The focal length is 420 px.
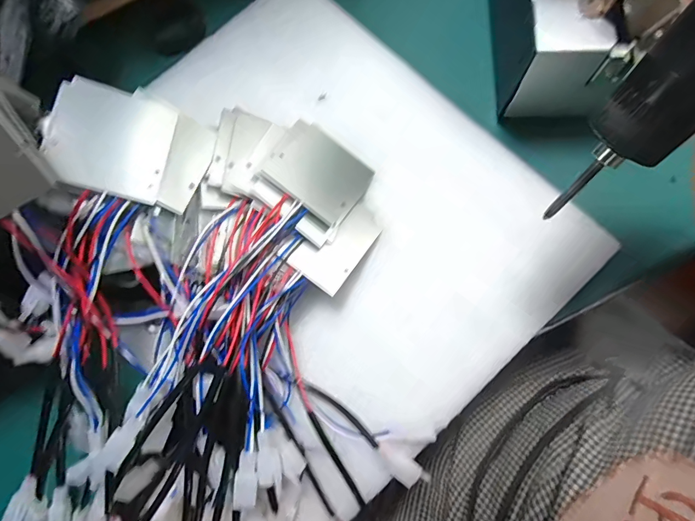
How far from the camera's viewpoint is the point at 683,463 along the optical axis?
204mm

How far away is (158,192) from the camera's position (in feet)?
0.850

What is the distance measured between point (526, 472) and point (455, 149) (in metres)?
0.237

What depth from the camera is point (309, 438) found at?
27.5 cm

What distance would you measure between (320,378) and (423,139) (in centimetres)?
19.6

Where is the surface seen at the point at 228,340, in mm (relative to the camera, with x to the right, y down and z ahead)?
(-73, 49, 260)

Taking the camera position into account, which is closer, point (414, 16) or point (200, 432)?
point (200, 432)

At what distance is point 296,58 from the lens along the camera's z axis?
35.4 centimetres

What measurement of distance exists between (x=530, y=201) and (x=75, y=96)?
31.0 cm

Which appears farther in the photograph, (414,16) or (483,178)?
(414,16)

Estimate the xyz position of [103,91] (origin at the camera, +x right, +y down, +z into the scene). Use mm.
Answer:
(-150, -104, 261)

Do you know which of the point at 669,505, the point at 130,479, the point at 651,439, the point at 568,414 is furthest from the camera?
the point at 568,414

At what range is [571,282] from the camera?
30.5 cm

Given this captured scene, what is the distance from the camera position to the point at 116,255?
0.260m

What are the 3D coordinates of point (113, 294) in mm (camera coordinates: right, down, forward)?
(-155, 23, 281)

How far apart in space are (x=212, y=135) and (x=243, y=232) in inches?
2.96

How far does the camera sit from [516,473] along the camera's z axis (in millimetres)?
295

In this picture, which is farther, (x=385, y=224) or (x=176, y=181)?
(x=385, y=224)

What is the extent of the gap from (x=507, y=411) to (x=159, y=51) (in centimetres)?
42.6

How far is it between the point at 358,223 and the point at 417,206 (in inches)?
1.91

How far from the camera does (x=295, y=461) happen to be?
0.257 m

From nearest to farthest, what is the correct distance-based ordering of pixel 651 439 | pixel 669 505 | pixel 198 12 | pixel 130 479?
pixel 669 505, pixel 651 439, pixel 130 479, pixel 198 12

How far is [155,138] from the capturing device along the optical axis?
266 mm
